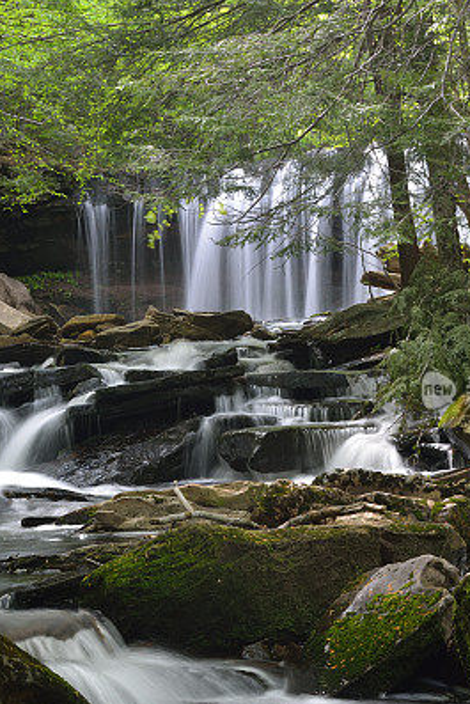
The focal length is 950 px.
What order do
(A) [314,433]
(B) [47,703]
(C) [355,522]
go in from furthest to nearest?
(A) [314,433], (C) [355,522], (B) [47,703]

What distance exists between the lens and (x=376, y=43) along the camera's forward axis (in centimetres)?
828

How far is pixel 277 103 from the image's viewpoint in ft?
29.8

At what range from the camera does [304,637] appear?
6.26 m

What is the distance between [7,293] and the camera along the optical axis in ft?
83.1

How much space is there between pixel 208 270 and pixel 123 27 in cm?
1563

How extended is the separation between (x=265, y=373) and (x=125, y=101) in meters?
4.76

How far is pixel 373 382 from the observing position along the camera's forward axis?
591 inches

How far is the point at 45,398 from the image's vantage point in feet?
48.1

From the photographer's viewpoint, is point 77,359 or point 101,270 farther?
point 101,270

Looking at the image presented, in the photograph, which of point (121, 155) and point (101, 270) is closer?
point (121, 155)

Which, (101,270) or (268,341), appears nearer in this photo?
(268,341)

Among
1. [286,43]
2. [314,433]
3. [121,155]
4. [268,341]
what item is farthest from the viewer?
[268,341]

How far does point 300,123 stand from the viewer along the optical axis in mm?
9635

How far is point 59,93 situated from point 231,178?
4.01 metres

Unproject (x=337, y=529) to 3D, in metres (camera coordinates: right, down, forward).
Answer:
(0.72, 1.24, 6.60)

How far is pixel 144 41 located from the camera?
13118mm

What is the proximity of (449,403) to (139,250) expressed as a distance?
58.2 feet

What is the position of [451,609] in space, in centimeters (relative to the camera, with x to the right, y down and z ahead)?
(129, 153, 562)

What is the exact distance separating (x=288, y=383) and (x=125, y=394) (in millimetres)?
2620

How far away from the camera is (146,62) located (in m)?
13.0

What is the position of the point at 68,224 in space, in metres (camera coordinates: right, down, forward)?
(-4.99, -3.81, 28.74)

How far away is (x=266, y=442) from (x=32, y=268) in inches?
723
